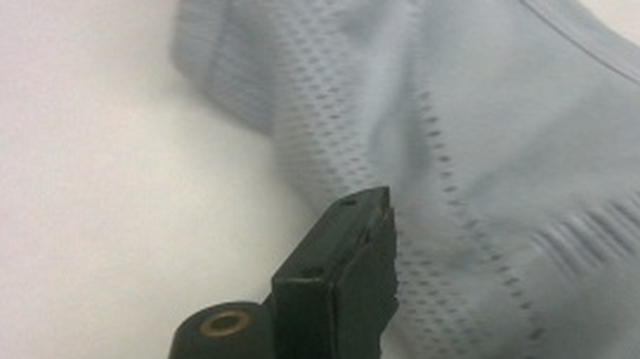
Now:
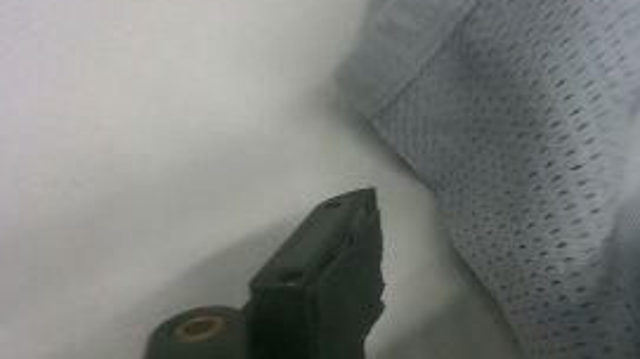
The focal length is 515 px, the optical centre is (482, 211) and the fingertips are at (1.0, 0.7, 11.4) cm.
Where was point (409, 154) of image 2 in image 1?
[240, 110]
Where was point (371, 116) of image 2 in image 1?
[206, 88]
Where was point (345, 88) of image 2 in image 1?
[180, 70]
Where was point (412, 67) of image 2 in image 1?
[210, 40]
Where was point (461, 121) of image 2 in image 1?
[259, 73]
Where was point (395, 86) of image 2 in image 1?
[207, 58]
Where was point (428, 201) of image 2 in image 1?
[270, 147]
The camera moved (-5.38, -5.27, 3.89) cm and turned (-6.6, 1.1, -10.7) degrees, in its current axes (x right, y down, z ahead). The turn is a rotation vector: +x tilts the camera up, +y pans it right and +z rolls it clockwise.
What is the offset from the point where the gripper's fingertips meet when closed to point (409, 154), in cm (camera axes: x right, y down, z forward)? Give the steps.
Match in image 1: (240, 110)
Lens distortion: small
Corrected for the turn = (240, 110) rotated by (6.6, -1.1, 10.7) degrees = (249, -1)
Parallax in x = 249 − 409 = -160 px
Pixels from centre = 249 − 482 = -233 px
Depth = (focal length × move right − pixels from centre × move ahead) ÷ parallax = (515 × (-5.38) − (-233) × 3.89) ÷ (-160) = (-2770.7 − (-906.37)) ÷ (-160) = -1864.33 ÷ (-160) = 11.7 cm
Right of the camera = (x − centre x) × depth ÷ focal length = (409 − 482) × 11.7 ÷ 515 = -1.7 cm
Down from the camera = (y − centre y) × depth ÷ focal length = (154 − 211) × 11.7 ÷ 515 = -1.3 cm
Offset = (right, down, depth) − fingertips = (-1.7, -1.3, 11.7) − (1.0, 0.7, 11.4) = (-2.7, -2.0, 0.3) cm
Would the fingertips close on that exact spot? no
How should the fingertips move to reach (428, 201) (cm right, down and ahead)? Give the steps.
Match in image 1: (270, 147)
Lens distortion: small
Corrected for the turn = (270, 147) rotated by (6.6, -1.1, 10.7) degrees = (275, 44)
Parallax in y = 44 − 201 = -157 px
Pixels from centre = 44 − 211 = -167 px
Depth = (focal length × move down − pixels from centre × move ahead) ÷ parallax = (515 × (-5.27) − (-167) × 3.89) ÷ (-157) = (-2714.05 − (-649.63)) ÷ (-157) = -2064.42 ÷ (-157) = 13.1 cm
Right of the camera = (x − centre x) × depth ÷ focal length = (428 − 482) × 13.1 ÷ 515 = -1.4 cm
Down from the camera = (y − centre y) × depth ÷ focal length = (201 − 211) × 13.1 ÷ 515 = -0.3 cm
Offset = (right, down, depth) − fingertips = (-1.4, -0.3, 13.1) − (1.0, 0.7, 11.4) = (-2.4, -1.0, 1.7) cm
Would the fingertips close on that exact spot? no
